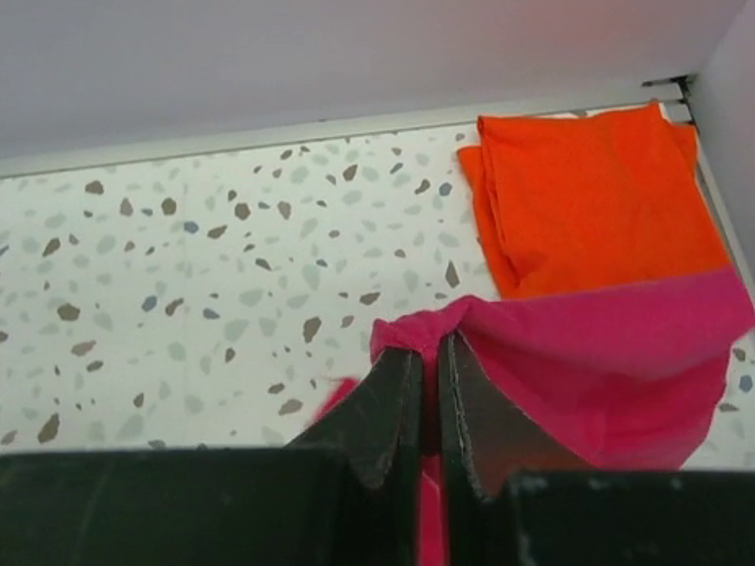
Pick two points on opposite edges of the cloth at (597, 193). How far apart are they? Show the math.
Actual span ≈ 21.1 cm
Edge pixels: (475, 212), (693, 179)
Apparent span = √((693 - 475)² + (212 - 179)²) = 220 px
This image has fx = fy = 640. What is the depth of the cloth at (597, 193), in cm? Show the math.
Depth = focal length · actual span / apparent span = 640 · 21.1 / 220 = 61.4 cm
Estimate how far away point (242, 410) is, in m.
0.542
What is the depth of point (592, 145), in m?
0.620
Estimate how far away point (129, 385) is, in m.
0.547
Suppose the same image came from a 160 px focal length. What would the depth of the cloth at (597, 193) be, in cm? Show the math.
Depth = focal length · actual span / apparent span = 160 · 21.1 / 220 = 15.3 cm
